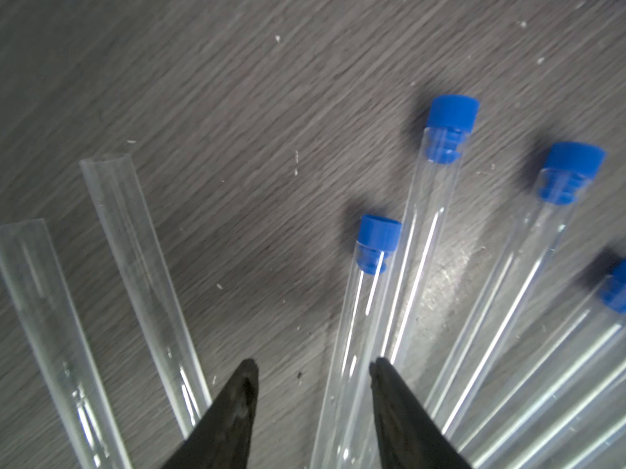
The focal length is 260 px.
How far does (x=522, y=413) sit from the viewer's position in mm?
133

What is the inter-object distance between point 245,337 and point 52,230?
0.089 meters

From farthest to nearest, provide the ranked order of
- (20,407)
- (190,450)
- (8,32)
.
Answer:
1. (20,407)
2. (8,32)
3. (190,450)

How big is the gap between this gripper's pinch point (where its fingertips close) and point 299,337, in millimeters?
23

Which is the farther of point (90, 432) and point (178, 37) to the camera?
point (90, 432)

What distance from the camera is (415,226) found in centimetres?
11.1

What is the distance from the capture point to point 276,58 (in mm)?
96

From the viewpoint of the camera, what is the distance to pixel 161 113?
0.097 m

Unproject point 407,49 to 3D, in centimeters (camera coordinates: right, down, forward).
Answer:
(3.5, -6.5, 9.8)

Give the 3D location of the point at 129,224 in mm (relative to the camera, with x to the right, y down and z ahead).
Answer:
(-74, -4, 104)

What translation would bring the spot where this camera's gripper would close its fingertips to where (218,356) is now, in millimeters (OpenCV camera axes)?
(-40, 2, 21)

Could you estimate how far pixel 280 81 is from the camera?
0.097 m

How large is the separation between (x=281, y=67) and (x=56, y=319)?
0.134 m

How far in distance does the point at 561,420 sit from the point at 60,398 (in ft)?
0.782

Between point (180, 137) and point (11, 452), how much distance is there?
0.524ft

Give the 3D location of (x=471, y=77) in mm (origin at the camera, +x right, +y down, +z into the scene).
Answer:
(61, -56, 101)

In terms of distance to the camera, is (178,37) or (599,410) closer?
(178,37)

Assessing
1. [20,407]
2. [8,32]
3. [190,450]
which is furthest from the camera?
[20,407]

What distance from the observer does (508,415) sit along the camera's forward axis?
0.435 ft

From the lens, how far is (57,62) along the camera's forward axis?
0.300 feet

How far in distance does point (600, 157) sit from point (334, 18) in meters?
0.107

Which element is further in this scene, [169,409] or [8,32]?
[169,409]

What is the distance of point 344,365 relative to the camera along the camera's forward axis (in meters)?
0.122

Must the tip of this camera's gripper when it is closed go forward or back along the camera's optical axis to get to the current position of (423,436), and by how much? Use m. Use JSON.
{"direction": "back", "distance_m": 0.033}

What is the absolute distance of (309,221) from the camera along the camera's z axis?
0.108 m

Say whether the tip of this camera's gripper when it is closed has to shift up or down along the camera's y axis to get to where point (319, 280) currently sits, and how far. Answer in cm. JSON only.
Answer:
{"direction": "up", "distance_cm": 3.0}

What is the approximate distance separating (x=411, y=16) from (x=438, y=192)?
62 mm
